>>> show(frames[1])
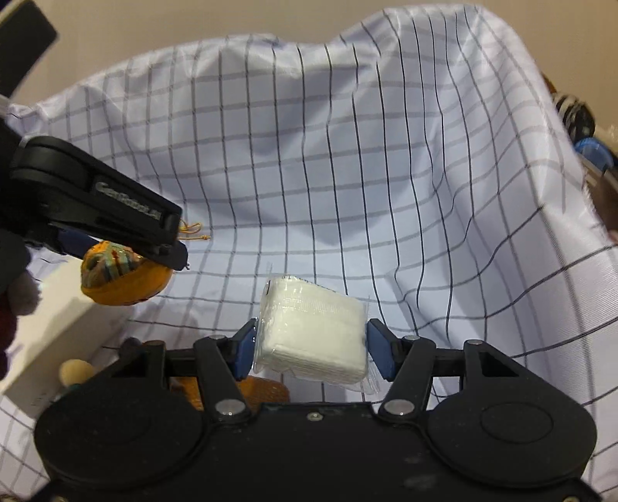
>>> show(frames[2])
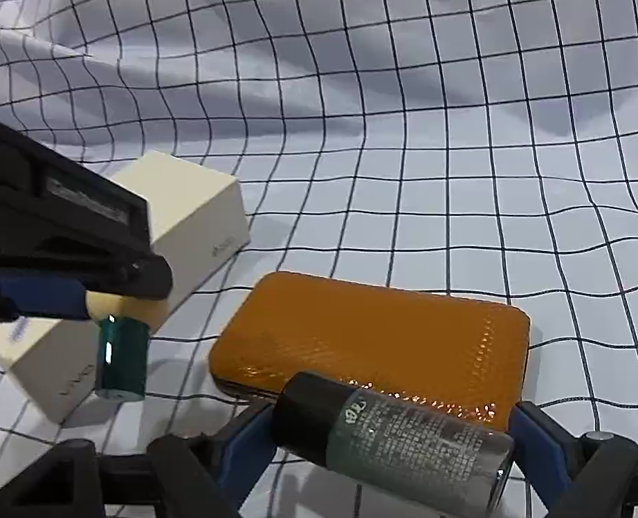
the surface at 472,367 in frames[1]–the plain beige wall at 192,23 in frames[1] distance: 46.2 cm.
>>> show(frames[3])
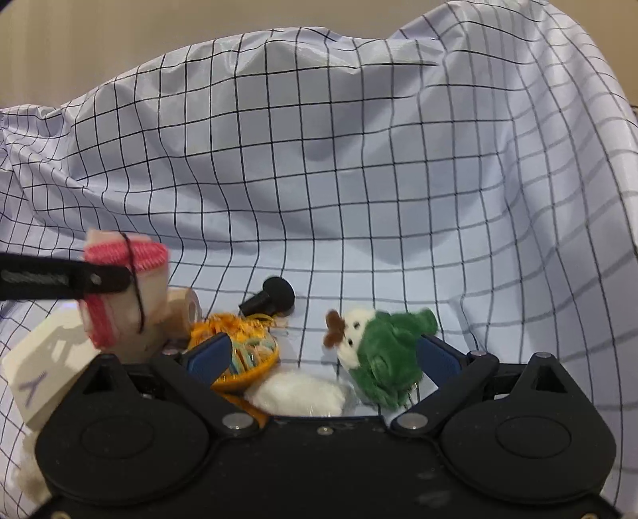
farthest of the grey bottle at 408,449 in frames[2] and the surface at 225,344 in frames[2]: The surface at 225,344 in frames[2].
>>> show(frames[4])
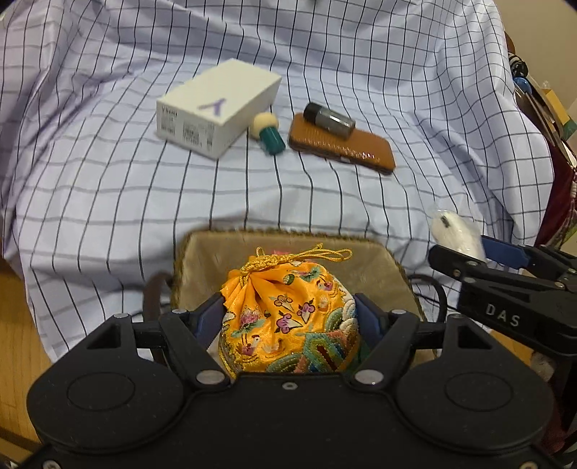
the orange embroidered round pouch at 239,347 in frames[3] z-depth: 21.5 cm.
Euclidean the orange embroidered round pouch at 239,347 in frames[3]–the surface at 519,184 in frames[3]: 29.7 cm.
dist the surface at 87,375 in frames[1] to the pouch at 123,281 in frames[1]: 12.7 cm.
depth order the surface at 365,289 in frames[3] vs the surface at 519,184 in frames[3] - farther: The surface at 365,289 in frames[3].
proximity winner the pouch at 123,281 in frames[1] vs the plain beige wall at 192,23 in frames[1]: The pouch.
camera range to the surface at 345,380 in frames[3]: 24.8 cm.
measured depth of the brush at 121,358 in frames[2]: 20.0 cm.
